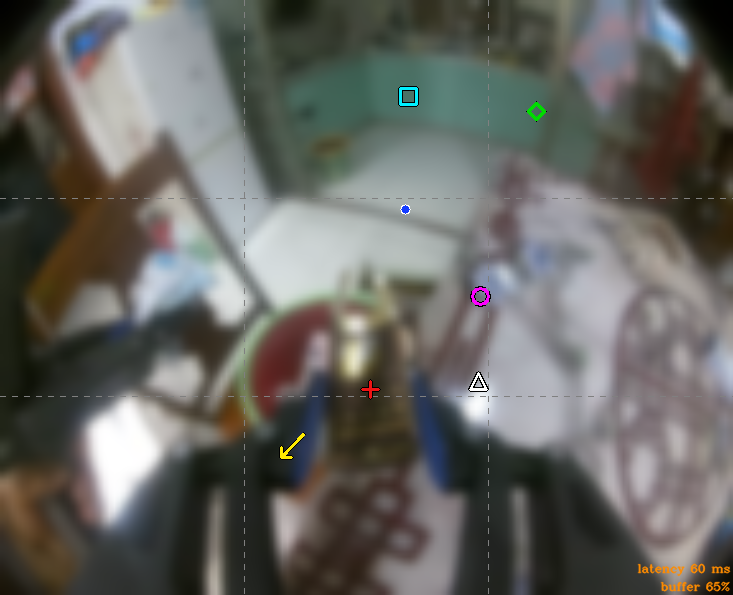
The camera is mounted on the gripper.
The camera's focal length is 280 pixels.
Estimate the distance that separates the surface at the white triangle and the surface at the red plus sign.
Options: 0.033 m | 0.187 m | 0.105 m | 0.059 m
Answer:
0.187 m
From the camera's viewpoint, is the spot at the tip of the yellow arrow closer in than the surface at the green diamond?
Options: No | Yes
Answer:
Yes
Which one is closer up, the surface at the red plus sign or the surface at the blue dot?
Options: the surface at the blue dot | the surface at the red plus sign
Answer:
the surface at the red plus sign
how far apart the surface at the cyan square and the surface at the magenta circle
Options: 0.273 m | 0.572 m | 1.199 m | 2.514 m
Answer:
2.514 m
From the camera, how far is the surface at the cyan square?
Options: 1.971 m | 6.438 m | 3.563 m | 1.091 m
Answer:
1.971 m
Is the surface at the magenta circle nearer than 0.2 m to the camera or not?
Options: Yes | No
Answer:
No
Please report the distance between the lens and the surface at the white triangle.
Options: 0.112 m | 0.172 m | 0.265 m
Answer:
0.265 m
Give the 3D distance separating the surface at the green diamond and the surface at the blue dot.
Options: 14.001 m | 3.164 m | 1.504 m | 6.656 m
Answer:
1.504 m
